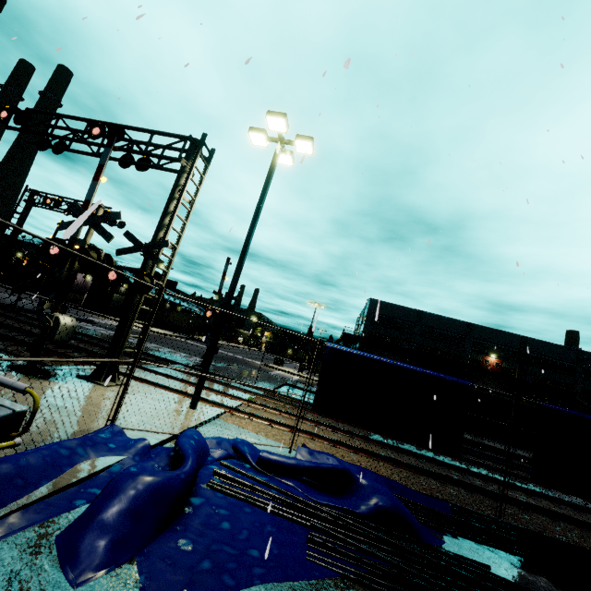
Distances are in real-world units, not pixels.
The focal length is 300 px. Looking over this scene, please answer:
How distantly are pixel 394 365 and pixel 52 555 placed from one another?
289 inches

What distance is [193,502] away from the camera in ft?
14.8

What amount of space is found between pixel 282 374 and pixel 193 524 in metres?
30.9

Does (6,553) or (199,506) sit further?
(199,506)

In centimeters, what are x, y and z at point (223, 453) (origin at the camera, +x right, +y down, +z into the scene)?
(-155, 343, 640)

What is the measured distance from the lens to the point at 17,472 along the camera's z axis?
3.65 m

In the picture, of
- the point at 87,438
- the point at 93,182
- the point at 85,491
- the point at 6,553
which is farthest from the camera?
the point at 93,182

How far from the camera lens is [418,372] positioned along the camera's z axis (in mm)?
8023

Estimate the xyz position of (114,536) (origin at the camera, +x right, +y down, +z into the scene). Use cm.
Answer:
(-201, 266, 327)

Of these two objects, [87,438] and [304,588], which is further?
[87,438]

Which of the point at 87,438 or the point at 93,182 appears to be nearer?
the point at 87,438

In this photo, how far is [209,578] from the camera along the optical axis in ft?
10.6

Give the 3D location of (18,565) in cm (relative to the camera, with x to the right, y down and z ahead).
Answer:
(-266, 259, 284)

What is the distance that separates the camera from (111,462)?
15.9ft

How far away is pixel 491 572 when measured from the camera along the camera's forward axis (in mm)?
4691

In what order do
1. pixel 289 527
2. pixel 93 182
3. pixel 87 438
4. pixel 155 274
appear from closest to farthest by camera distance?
1. pixel 289 527
2. pixel 87 438
3. pixel 93 182
4. pixel 155 274

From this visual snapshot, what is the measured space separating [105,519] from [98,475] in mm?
1477

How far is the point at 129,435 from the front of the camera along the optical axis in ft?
19.8

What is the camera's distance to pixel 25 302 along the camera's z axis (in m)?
28.3

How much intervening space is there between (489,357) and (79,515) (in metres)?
54.9

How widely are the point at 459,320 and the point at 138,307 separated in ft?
166

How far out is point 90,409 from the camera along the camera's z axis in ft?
22.2

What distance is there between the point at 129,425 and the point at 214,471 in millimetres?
2596
